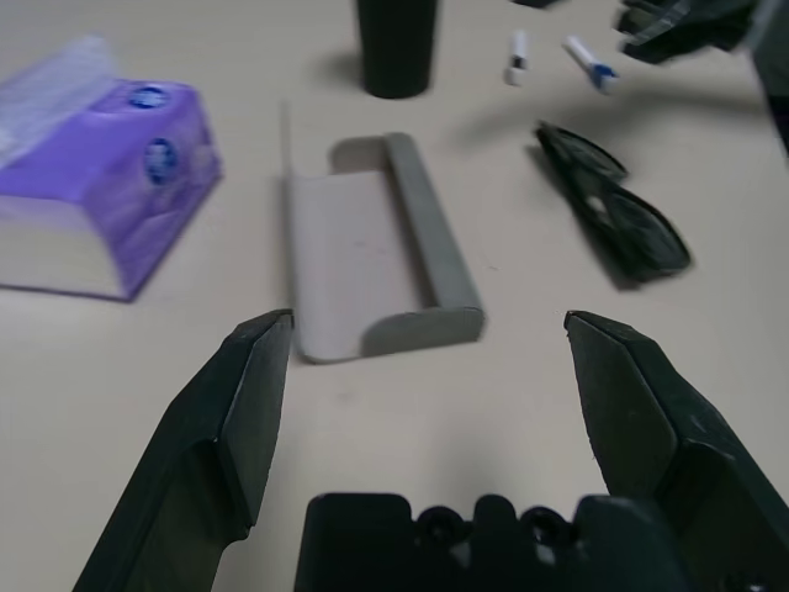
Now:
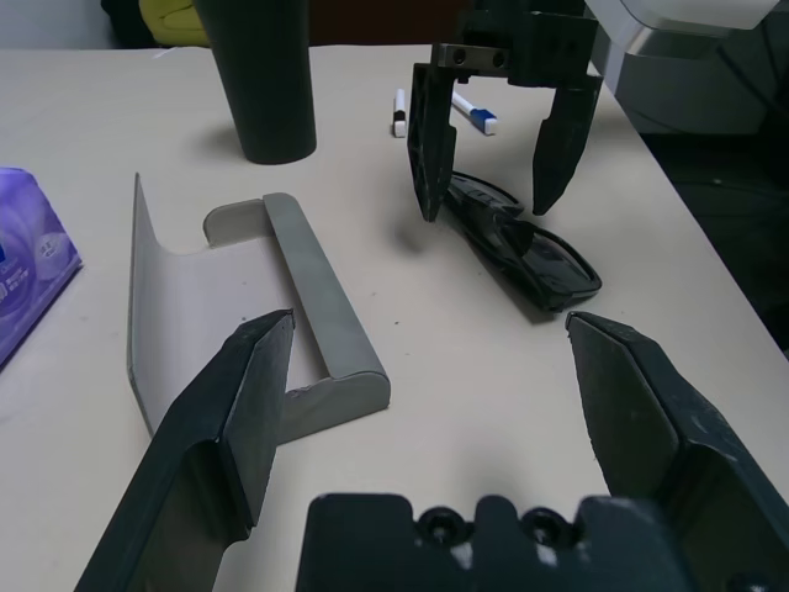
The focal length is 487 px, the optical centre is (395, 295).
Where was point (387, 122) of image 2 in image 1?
[502, 67]
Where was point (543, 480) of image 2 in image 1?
hidden
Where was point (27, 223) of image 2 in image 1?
[189, 136]
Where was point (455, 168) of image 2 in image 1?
[564, 126]
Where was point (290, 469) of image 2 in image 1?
[395, 375]
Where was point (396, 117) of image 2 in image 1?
[512, 63]
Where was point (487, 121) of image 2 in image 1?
[604, 78]
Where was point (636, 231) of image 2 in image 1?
[743, 214]
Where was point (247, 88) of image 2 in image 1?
[378, 22]
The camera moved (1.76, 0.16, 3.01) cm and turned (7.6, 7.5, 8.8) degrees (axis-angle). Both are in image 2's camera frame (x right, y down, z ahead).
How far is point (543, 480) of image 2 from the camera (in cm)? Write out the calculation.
Same point in image 1: hidden, so can't triangulate
Depth ≈ 16.3 cm
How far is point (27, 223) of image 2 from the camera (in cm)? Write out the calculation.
Same point in image 1: (189, 136)
Lens distortion: small
Corrected for the turn = (189, 136) rotated by (-7.6, -7.5, -8.8) degrees = (99, 235)
Shift in x = 99 − 27 = 72 px
Pixels from centre = 99 − 395 = -296 px
Depth = (focal length × move right − pixels from centre × move ahead) / shift = (487 × 1.76 − (-296) × 3.01) / 72 = (857.12 − (-890.96)) / 72 = 1748.08 / 72 = 24.3 cm
